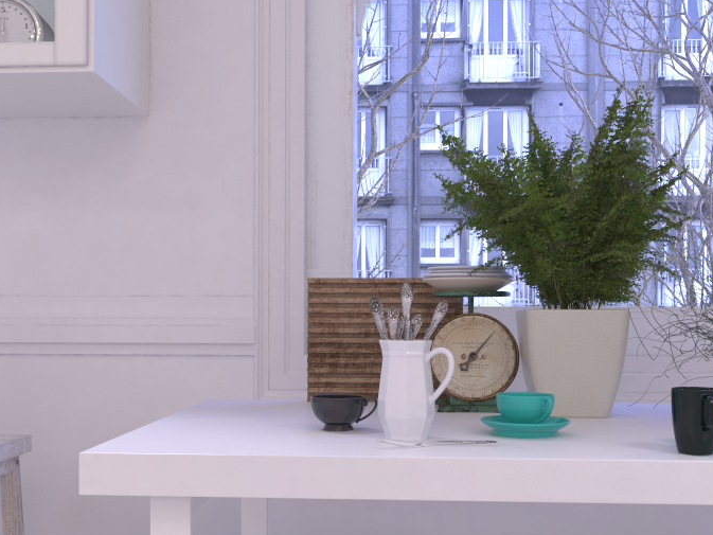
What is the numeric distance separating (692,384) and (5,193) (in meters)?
1.59

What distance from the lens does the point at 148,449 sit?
43.9 inches

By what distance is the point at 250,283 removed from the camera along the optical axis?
2.11 m

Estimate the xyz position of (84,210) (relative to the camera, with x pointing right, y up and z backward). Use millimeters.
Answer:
(-620, 130, -2137)

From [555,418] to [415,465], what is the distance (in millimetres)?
323

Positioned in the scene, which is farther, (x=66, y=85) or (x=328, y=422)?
(x=66, y=85)

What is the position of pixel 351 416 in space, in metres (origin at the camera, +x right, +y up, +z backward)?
(-0.01, -0.21, -1.30)

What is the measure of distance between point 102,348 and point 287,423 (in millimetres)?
844

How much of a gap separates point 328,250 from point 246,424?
0.81 meters

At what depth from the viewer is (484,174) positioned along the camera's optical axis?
149 cm

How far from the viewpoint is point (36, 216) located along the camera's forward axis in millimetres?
2142

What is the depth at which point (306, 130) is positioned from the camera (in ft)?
7.08

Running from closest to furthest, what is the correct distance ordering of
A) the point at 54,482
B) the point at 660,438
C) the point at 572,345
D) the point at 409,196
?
the point at 660,438, the point at 572,345, the point at 54,482, the point at 409,196

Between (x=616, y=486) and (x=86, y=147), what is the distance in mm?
1511

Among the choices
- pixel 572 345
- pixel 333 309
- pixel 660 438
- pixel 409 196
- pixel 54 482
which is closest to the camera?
pixel 660 438

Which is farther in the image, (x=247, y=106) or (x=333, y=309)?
(x=247, y=106)

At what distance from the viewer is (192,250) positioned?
2.12 m

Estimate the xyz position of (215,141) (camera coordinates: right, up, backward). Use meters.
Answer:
(-0.32, 0.28, -2.13)

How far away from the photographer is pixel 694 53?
543 cm

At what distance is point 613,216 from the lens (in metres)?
1.45

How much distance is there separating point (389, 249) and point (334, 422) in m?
4.17

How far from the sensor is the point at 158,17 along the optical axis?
2.15 metres

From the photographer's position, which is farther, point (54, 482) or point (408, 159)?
point (408, 159)
